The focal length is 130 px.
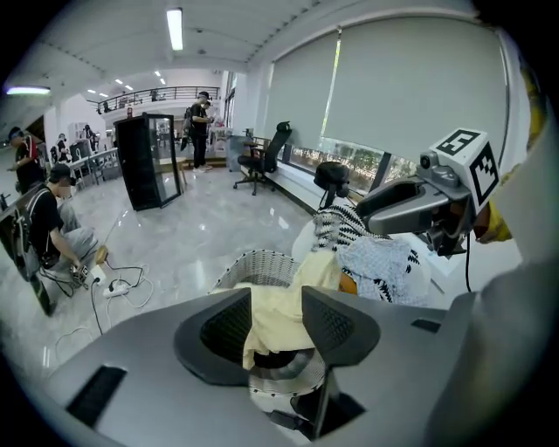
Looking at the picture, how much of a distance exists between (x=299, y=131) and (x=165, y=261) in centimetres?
224.1

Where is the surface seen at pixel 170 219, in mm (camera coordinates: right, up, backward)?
(-1093, 50, -1164)

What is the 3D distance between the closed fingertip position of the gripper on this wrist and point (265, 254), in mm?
393

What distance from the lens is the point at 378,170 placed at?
101.8 centimetres

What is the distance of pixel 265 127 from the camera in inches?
98.19

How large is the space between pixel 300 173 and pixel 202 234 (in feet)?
4.99

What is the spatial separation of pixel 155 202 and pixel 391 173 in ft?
8.35

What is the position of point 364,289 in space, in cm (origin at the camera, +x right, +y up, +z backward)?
(39.1, -28.7, -48.2)

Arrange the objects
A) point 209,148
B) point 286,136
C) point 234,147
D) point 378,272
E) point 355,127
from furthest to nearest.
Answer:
point 209,148 > point 234,147 > point 286,136 > point 355,127 > point 378,272

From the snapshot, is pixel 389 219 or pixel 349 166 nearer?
pixel 389 219

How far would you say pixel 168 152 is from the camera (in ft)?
3.85

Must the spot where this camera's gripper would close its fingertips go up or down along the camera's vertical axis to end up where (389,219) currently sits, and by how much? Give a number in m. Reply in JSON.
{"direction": "up", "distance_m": 0.059}

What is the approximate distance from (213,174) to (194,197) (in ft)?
3.91

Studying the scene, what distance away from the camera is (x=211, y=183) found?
81.42 inches

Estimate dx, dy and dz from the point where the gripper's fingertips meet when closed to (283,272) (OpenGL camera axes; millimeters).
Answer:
(23, -141, -397)

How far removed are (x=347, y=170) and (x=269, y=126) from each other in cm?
203.0

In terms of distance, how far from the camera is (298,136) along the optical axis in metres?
1.77

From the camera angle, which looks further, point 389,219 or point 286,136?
point 286,136

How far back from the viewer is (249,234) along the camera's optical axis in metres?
1.18

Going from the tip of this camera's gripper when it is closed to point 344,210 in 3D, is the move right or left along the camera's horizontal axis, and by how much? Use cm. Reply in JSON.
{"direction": "right", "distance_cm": 43.7}

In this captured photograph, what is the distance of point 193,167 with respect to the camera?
2710 mm

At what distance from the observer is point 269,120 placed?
2.31 metres

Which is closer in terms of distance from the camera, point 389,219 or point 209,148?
point 389,219

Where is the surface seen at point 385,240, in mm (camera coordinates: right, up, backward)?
(617, -91, -613)

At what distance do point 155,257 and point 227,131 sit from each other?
3858 millimetres

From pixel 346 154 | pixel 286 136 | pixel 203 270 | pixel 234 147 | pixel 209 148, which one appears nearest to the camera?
pixel 203 270

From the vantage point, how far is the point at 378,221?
128 millimetres
